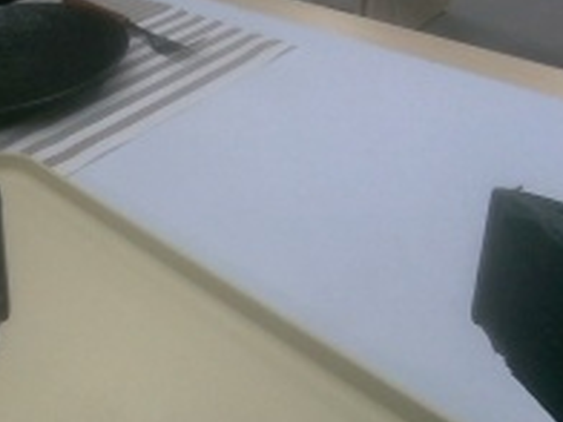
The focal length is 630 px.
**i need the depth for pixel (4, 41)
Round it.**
Around 52 cm

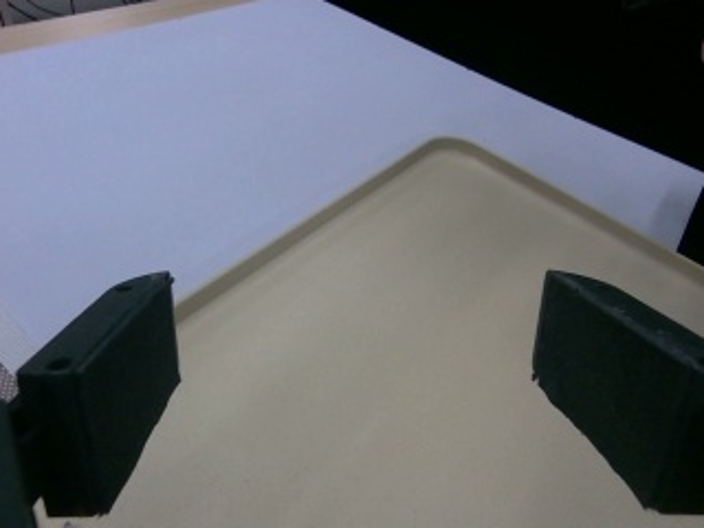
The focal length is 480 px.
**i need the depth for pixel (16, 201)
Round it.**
Around 27 cm

